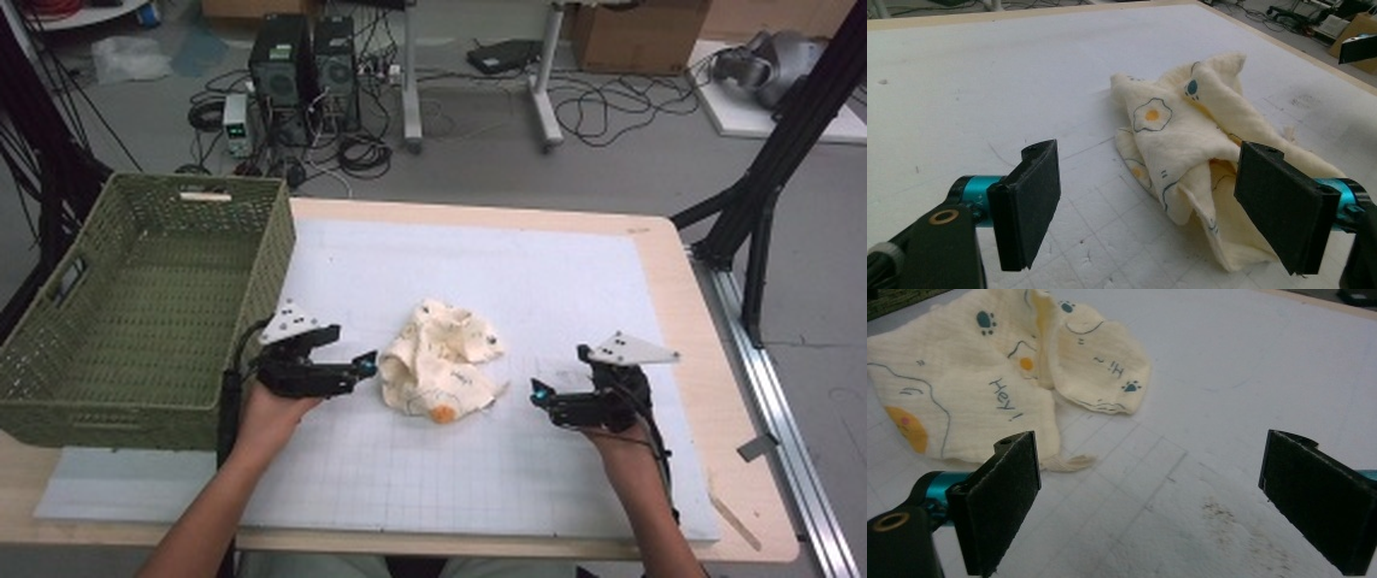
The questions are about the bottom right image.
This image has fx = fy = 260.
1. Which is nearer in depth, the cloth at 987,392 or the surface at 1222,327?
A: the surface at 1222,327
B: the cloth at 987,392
B
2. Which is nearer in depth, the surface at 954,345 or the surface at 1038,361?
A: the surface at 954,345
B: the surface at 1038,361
A
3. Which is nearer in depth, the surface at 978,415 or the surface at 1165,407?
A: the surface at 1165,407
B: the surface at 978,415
B
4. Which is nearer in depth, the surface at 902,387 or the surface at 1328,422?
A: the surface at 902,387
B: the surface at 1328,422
A
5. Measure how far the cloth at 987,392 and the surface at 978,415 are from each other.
0.6 inches
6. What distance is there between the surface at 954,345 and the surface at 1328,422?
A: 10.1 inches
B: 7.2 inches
A
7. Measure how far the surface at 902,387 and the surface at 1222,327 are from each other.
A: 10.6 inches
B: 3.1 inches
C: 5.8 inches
A
